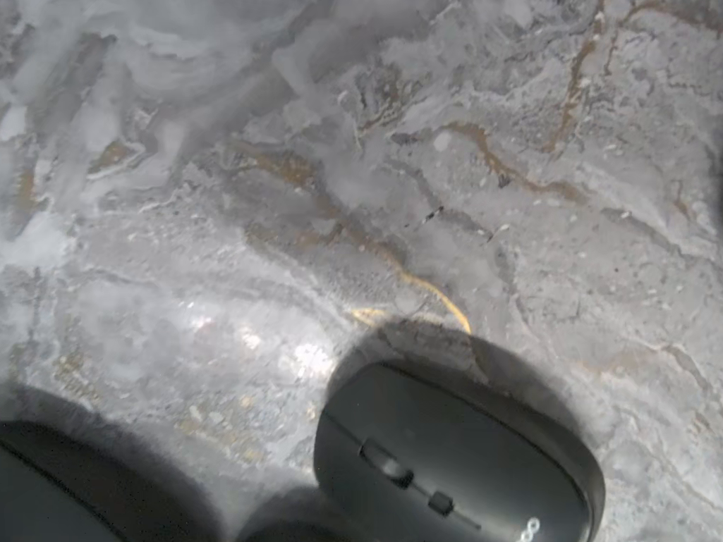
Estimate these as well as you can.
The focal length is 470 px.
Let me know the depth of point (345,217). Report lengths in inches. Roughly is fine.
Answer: 6
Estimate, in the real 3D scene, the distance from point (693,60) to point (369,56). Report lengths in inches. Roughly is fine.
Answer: 4
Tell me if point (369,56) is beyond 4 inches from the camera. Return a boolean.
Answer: True
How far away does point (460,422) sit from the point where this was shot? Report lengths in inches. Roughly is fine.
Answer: 5
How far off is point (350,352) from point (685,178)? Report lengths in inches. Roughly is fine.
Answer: 4
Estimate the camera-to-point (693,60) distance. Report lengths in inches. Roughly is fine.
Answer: 5
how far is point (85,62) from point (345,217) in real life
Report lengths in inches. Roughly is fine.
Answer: 3
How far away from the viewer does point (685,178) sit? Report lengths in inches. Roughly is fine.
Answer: 5
